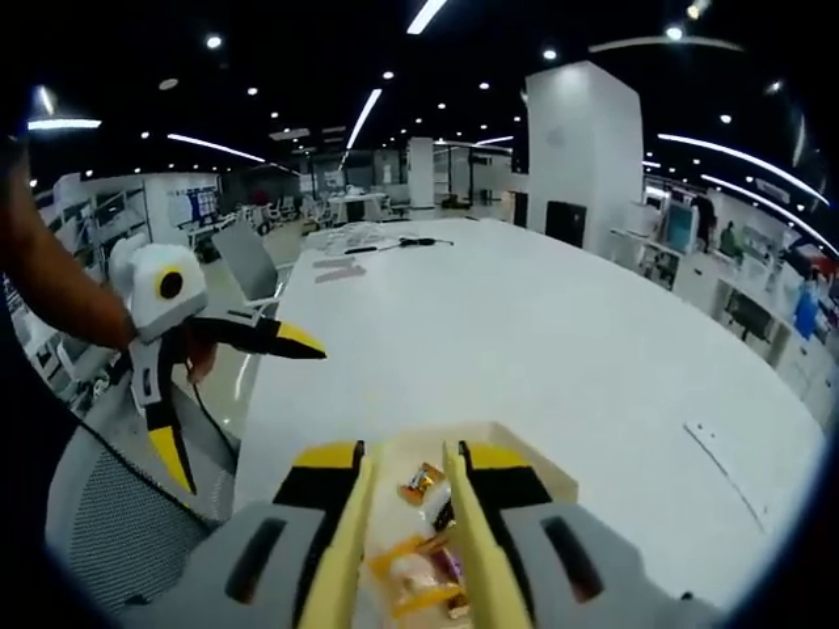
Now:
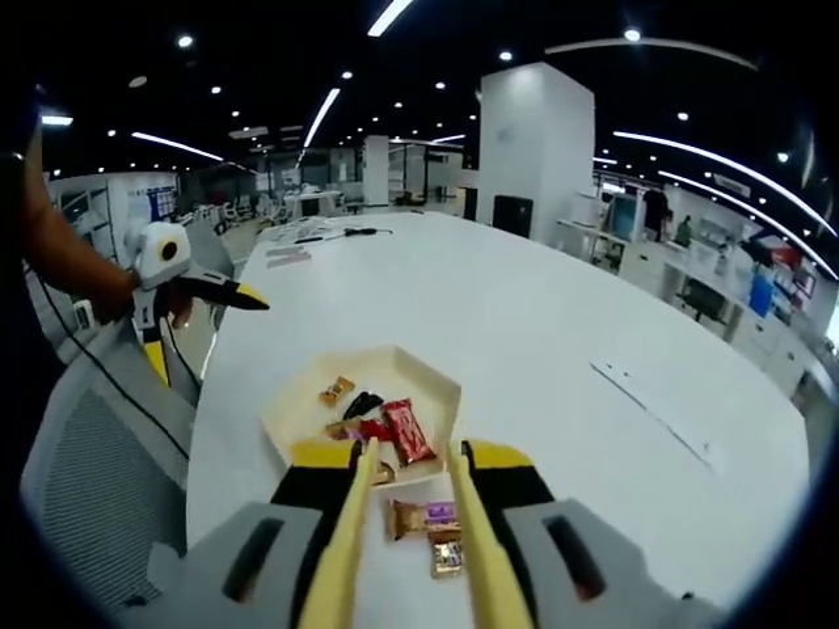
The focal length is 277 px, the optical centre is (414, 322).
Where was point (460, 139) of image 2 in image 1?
[506, 141]
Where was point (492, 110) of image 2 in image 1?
[539, 112]
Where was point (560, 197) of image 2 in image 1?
[613, 204]
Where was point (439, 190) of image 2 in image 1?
[485, 193]
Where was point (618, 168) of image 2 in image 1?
[661, 171]
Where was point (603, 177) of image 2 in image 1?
[647, 181]
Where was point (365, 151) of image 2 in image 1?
[409, 153]
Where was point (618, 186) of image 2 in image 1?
[662, 190]
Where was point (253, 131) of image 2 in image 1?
[294, 133]
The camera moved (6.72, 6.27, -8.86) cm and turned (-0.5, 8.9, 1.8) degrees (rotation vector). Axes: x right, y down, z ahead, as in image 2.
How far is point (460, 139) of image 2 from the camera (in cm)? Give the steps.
Match in image 1: (506, 141)
Lens distortion: too large to triangulate
Depth by eye ≈ 556.2 cm
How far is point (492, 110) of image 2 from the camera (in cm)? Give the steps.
Match in image 1: (539, 112)
Lens distortion: too large to triangulate
Depth by eye ≈ 248.5 cm
